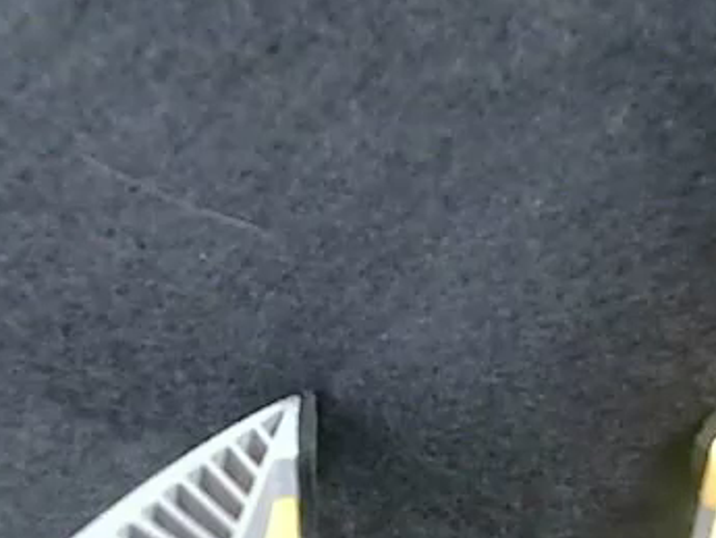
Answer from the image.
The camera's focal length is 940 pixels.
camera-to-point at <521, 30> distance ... 4.7 inches
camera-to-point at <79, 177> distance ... 5.5 inches
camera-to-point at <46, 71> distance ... 5.3 inches
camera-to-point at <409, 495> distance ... 5.7 inches
